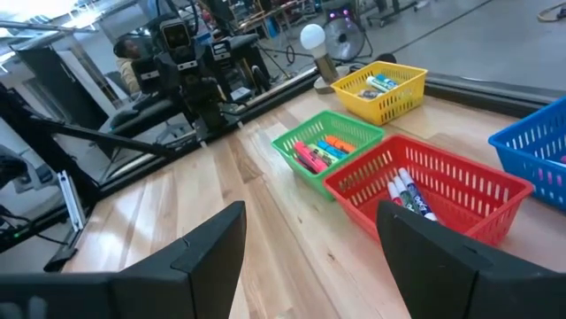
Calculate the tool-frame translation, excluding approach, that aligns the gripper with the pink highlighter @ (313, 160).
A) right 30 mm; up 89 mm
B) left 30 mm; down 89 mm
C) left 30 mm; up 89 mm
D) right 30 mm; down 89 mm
D)
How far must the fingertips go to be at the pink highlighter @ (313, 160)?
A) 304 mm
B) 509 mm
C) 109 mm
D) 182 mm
A)
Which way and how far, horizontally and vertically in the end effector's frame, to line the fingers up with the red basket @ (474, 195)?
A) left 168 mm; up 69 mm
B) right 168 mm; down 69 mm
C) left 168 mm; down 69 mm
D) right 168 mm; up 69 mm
B)
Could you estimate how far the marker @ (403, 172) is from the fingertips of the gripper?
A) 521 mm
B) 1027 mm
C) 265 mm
C)
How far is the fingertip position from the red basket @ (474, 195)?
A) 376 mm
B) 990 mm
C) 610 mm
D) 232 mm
D)
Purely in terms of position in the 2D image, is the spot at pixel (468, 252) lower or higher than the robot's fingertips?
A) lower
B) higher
A)
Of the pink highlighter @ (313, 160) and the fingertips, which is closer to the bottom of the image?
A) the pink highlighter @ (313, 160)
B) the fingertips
B)
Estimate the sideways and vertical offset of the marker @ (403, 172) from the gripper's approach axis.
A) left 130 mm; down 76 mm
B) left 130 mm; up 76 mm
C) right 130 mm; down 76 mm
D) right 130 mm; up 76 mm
C)
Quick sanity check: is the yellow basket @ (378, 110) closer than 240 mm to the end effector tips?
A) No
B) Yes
A)
